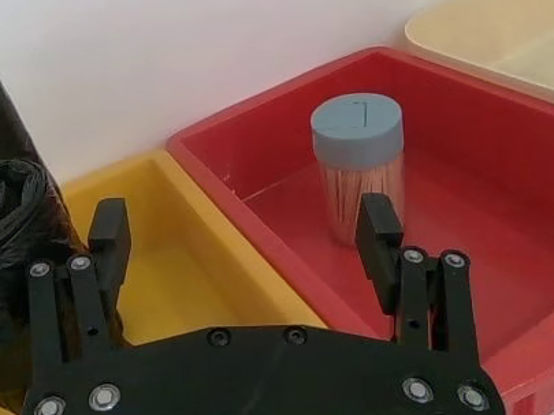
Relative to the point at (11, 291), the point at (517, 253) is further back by 18 cm.
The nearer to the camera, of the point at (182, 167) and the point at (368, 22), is the point at (182, 167).
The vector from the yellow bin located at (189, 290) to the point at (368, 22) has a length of 24 cm.
